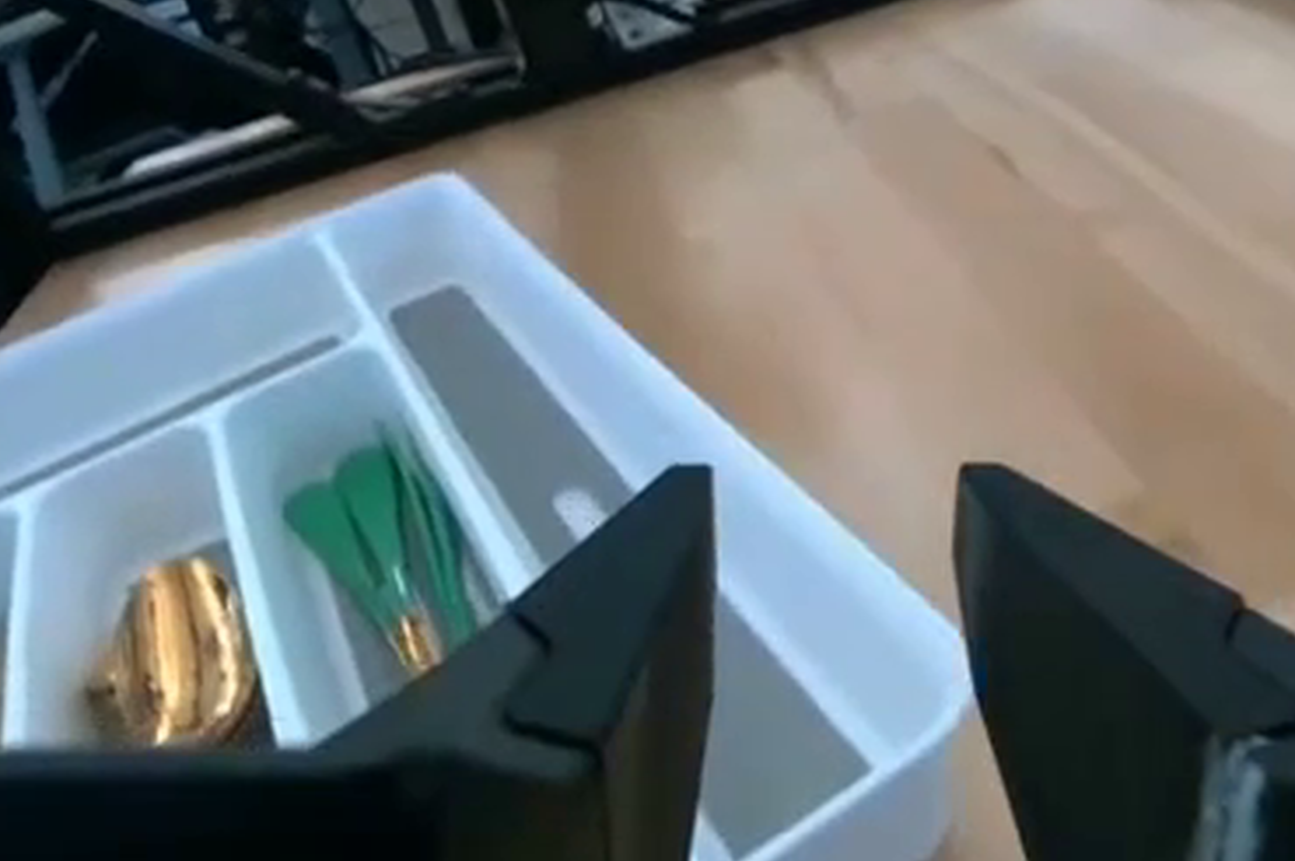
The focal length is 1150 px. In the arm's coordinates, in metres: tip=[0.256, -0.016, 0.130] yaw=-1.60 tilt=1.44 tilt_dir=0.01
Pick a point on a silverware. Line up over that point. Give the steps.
Silverware: pixel (197, 645)
Spot straight below the gripper: below the image
Offset right in the image ~ -0.178 m
Offset up in the image ~ 0.132 m
Image right, in the arm's axes = (cos(yaw), sin(yaw)) = (cos(-1.60), sin(-1.60)) = (-0.029, -1.000)
Image up, in the arm's axes = (-sin(yaw), cos(yaw)) = (1.000, -0.029)
Move = offset right * image right + offset up * image up = -0.178 * (-0.029, -1.000) + 0.132 * (1.000, -0.029) = (0.137, 0.174) m
New position = tip + move = (0.256, -0.016) + (0.137, 0.174) = (0.393, 0.158) m
Distance to move = sqrt(0.137**2 + 0.174**2) = 0.221 m
Lined up before the move (within 0.02 m)? 0.221 >= 0.02, so no
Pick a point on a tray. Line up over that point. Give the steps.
Tray: pixel (771, 631)
Spot straight below the gripper: below the image
Offset right in the image ~ -0.035 m
Offset up in the image ~ 0.134 m
Image right, in the arm's axes = (cos(yaw), sin(yaw)) = (cos(-1.60), sin(-1.60)) = (-0.029, -1.000)
Image up, in the arm's axes = (-sin(yaw), cos(yaw)) = (1.000, -0.029)
Move = offset right * image right + offset up * image up = -0.035 * (-0.029, -1.000) + 0.134 * (1.000, -0.029) = (0.135, 0.031) m
New position = tip + move = (0.256, -0.016) + (0.135, 0.031) = (0.391, 0.015) m
Distance to move = sqrt(0.135**2 + 0.031**2) = 0.139 m
Lined up before the move (within 0.02 m)? 0.139 >= 0.02, so no
